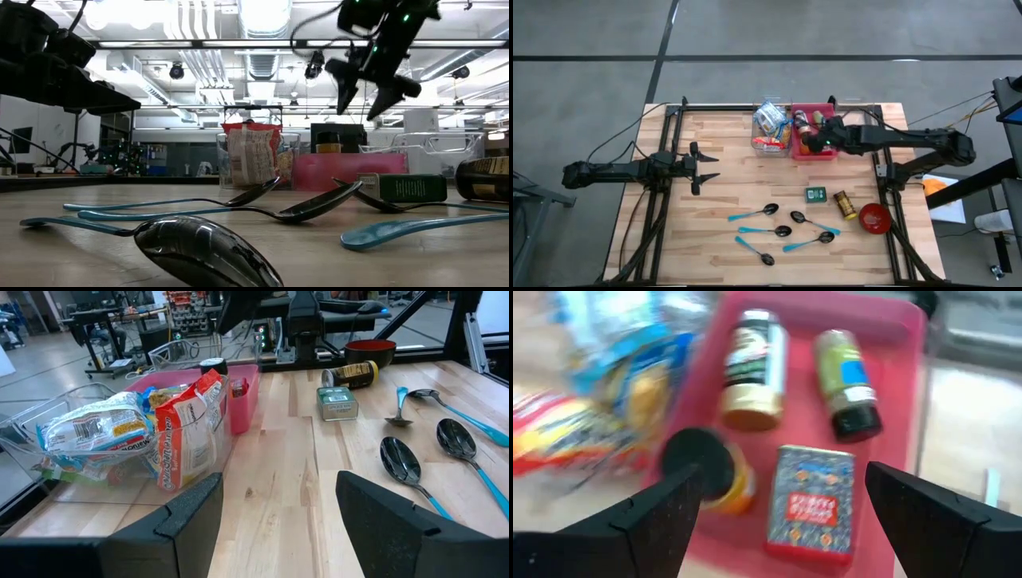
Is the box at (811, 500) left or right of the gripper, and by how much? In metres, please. Right by 0.025 metres
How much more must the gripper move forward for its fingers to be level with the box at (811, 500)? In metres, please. 0.074 metres
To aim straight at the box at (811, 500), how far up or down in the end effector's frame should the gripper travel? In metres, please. Down by 0.061 metres
